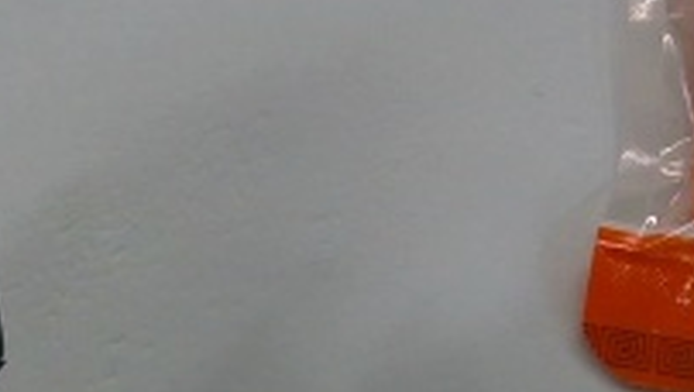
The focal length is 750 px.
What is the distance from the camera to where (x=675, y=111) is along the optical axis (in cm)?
15.7

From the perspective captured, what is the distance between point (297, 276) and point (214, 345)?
20 millimetres

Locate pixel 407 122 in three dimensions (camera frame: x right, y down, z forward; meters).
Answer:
(0.012, -0.015, 0.157)

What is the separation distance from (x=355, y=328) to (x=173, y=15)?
0.09 metres

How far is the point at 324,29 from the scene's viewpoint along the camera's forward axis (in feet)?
0.56

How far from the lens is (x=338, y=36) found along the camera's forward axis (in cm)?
16.9

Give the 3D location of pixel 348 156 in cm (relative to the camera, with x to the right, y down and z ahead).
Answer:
(0.0, -0.8, 15.3)

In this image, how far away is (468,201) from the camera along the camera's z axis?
0.15 meters

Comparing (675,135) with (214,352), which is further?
(675,135)

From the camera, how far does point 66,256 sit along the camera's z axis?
143mm

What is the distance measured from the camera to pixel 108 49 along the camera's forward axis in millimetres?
169

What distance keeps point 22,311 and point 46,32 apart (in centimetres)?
7.0

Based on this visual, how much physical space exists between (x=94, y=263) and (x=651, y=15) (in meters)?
0.13

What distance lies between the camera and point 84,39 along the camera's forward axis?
17.1 centimetres

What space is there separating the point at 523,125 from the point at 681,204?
0.03 m

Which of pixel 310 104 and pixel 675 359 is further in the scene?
pixel 310 104

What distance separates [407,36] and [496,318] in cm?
6.8

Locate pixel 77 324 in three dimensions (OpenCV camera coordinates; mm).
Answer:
(-51, 24, 135)

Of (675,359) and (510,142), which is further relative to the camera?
(510,142)

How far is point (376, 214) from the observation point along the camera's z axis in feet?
0.48

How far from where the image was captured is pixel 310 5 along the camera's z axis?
174mm
